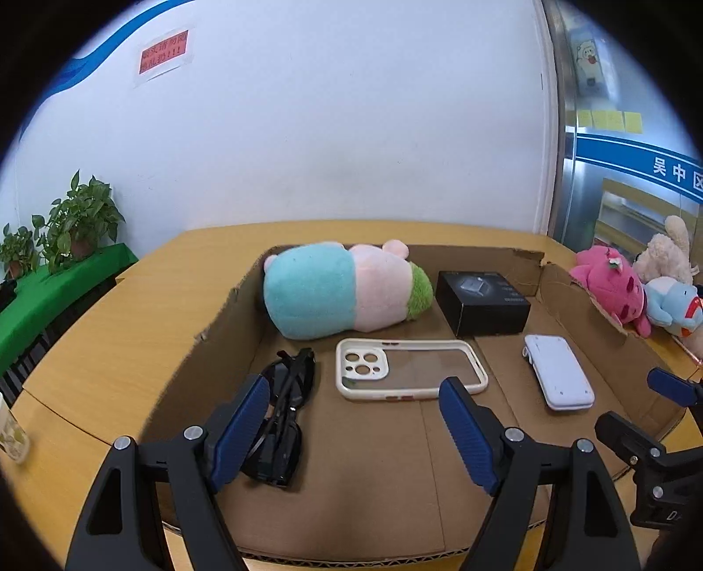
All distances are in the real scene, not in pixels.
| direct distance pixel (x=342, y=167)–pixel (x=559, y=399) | 80.4 cm. |
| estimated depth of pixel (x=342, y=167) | 76.6 cm. |
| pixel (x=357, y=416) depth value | 22.0 cm. |
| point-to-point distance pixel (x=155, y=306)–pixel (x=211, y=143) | 62.7 cm. |
